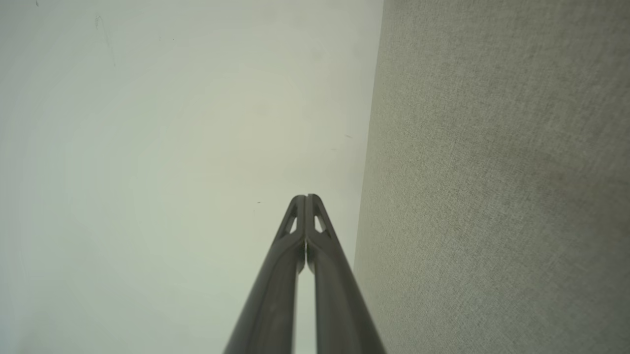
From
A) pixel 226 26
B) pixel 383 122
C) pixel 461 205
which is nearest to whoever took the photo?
pixel 461 205

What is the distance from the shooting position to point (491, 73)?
153mm

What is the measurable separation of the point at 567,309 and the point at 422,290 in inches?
5.28

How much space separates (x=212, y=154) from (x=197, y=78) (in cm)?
15.0

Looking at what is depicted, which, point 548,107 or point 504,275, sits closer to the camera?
point 548,107

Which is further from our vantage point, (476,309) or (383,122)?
(383,122)

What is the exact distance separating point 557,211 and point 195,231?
64.2cm

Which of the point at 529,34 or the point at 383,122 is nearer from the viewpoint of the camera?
the point at 529,34

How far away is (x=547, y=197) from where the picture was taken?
122mm

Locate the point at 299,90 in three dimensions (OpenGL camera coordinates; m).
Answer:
(-0.029, 0.215, -0.488)

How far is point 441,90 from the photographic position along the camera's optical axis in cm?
20.5

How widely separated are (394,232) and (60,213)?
0.744 metres

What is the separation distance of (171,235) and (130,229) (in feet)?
0.311

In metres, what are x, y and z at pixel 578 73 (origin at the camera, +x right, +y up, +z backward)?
(0.123, 0.057, -0.104)

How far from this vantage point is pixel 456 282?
0.192m

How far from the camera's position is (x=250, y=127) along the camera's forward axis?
50.8cm

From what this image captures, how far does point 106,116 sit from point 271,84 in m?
0.342

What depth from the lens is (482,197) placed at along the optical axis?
16.5cm

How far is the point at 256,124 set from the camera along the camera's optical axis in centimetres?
50.6

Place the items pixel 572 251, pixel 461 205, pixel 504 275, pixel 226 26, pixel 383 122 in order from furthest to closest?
pixel 226 26
pixel 383 122
pixel 461 205
pixel 504 275
pixel 572 251

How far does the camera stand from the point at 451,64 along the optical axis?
0.191 meters

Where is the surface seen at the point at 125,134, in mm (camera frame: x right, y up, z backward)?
(-391, 129, -492)

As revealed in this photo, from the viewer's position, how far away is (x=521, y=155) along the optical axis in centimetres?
13.5
